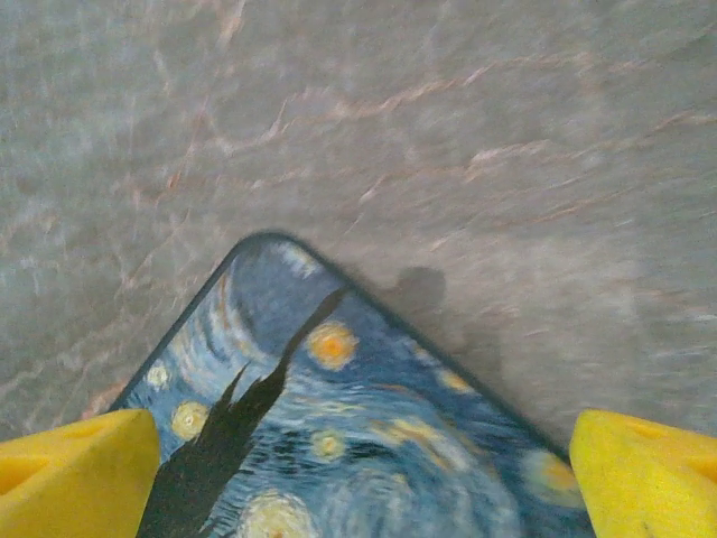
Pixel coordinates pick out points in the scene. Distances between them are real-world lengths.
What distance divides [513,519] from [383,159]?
0.15 m

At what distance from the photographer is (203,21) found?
0.704 ft

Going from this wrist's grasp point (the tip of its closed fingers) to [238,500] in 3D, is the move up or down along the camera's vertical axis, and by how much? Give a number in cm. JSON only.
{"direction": "down", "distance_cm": 3.1}

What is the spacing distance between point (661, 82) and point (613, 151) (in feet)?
0.12

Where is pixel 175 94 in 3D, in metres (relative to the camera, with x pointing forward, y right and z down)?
(0.214, -0.092, -0.084)

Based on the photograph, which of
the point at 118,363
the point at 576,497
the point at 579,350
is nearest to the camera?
the point at 576,497

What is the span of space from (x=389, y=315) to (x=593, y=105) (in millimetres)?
144

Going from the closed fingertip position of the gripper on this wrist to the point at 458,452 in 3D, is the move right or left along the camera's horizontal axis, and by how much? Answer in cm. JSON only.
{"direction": "right", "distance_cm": 2.5}

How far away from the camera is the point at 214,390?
0.409 ft

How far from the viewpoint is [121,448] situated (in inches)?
3.19

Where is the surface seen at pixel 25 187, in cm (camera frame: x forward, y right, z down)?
(21.9, -17.1, -3.9)

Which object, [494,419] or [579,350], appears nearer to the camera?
[494,419]

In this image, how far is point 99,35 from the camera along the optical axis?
22.0 cm

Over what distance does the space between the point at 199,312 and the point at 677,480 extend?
4.48 inches

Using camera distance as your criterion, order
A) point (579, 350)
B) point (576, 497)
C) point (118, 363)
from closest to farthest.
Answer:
point (576, 497) → point (579, 350) → point (118, 363)

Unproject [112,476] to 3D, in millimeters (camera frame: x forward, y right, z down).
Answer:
(78, -45, 38)

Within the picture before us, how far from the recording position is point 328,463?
0.12 m

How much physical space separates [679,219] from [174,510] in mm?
217

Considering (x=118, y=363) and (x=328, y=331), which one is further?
(x=118, y=363)

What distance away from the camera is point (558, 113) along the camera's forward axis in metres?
0.19

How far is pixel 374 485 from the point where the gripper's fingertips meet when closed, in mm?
35

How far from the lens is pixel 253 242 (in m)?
0.13

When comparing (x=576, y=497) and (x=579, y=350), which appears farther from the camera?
(x=579, y=350)

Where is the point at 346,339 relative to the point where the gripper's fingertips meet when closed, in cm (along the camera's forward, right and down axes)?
(2.8, -0.5, -1.5)

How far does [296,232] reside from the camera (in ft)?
0.66

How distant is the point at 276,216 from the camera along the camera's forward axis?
204 mm
